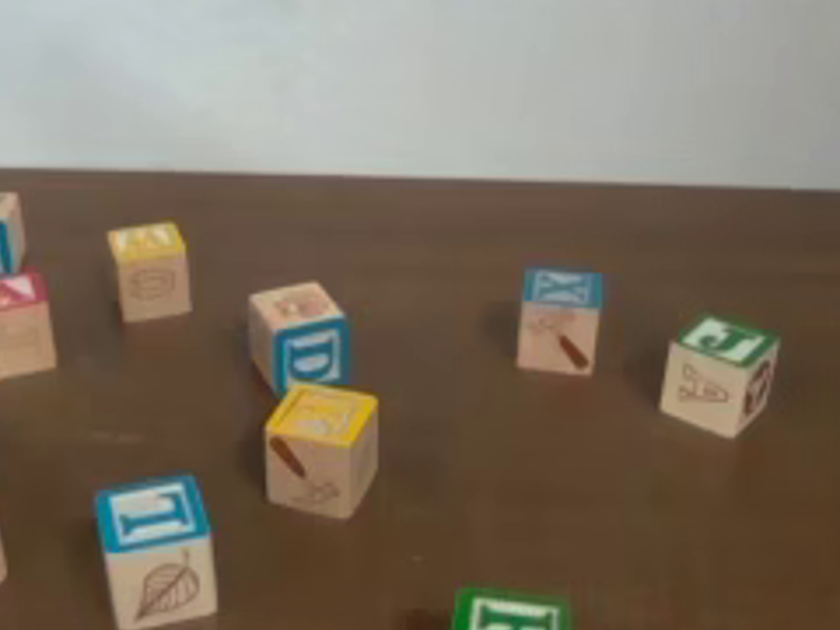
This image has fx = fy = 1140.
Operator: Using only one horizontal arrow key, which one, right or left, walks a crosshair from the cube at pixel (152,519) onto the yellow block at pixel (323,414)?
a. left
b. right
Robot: b.
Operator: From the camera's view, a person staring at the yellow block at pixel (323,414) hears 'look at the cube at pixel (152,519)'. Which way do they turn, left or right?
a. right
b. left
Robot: b.
